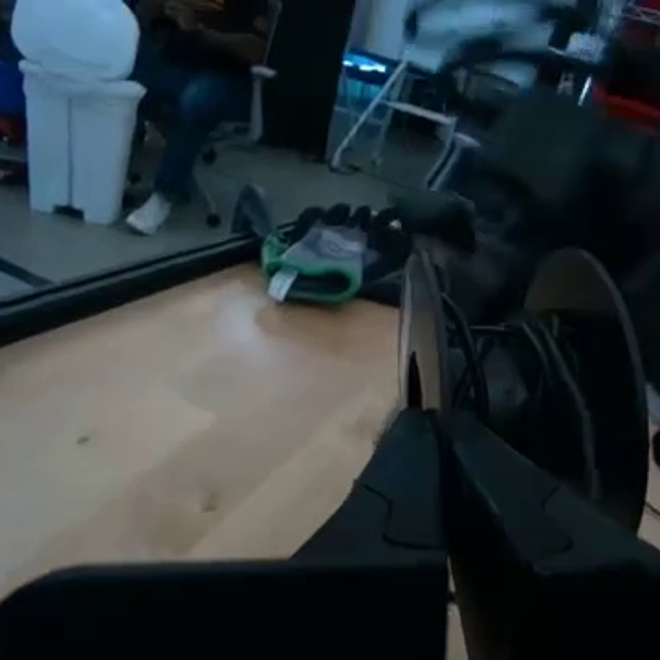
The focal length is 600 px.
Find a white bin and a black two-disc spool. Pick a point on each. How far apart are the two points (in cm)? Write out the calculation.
White bin: at (83, 110), depth ≈ 238.2 cm
Black two-disc spool: at (572, 290), depth ≈ 14.5 cm
Offset in the image plane ≈ 156.8 cm
Depth offset = 238.2 − 14.5 = 223.7 cm
Distance = √(offset in the image plane² + depth offset²) = √(156.8² + 223.7²) = 273.2 cm
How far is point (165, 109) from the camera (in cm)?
269.3
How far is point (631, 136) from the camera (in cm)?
18.4
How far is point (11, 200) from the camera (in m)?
2.572
